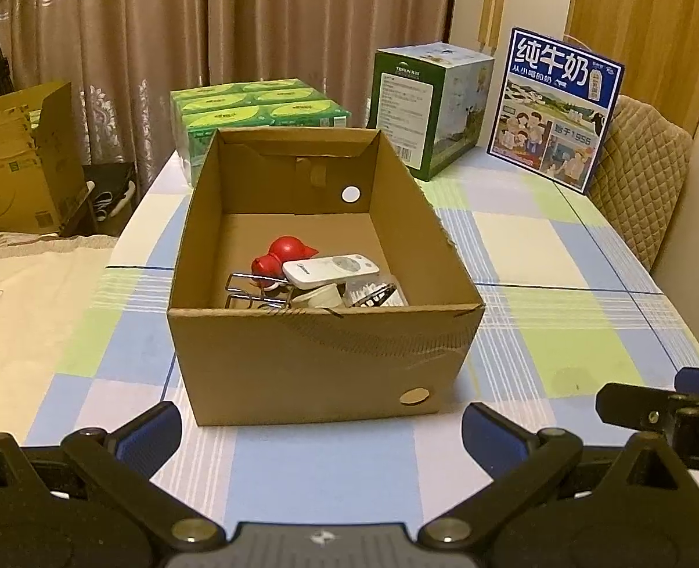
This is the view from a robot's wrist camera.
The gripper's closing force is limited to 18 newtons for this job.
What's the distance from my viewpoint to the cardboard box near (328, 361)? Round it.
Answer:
About 29 cm
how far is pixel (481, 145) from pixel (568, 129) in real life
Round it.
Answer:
About 21 cm
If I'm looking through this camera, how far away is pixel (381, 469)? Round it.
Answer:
About 32 cm
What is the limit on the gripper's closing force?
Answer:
The closing force is limited to 18 newtons.
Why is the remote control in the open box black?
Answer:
The remote control in the open box is actually white.
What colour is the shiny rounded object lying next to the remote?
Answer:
Bright red
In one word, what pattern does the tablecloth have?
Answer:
Plaid
